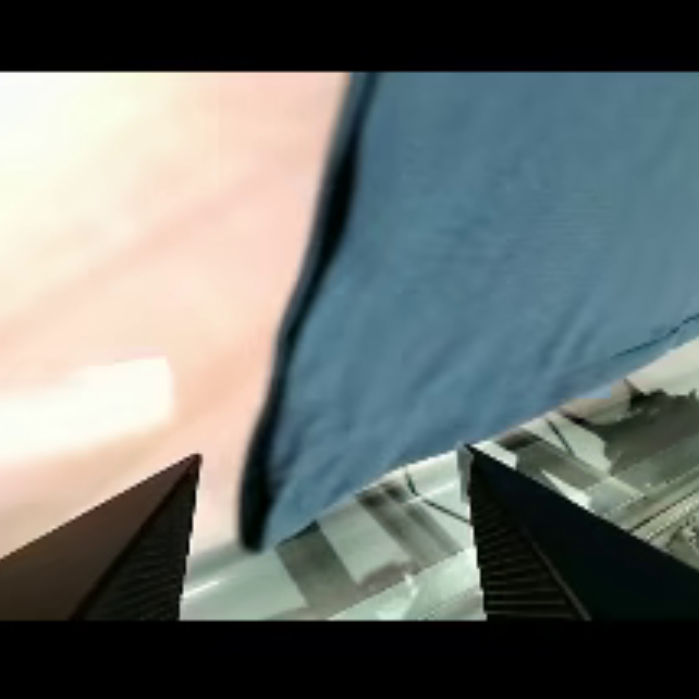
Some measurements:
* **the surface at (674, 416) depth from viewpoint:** 0.470m
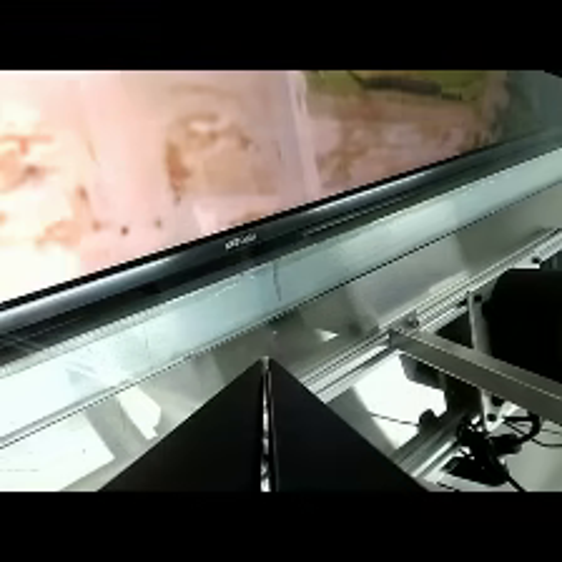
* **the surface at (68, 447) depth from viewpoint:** 0.356m
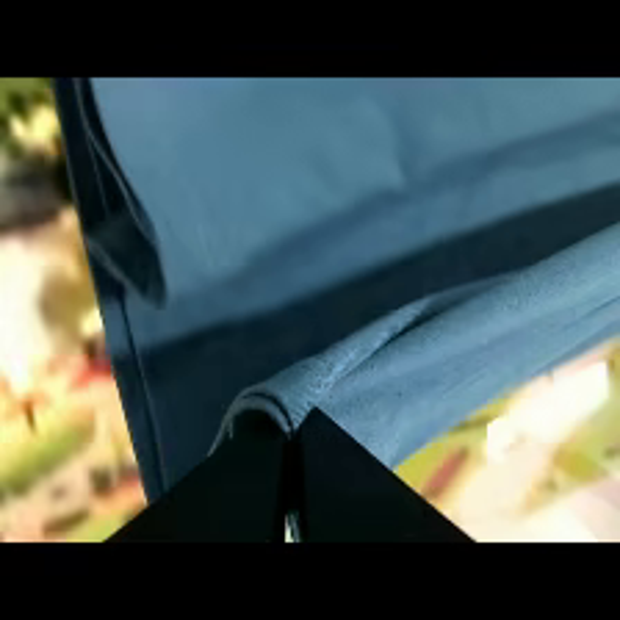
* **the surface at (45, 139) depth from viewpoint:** 0.219m
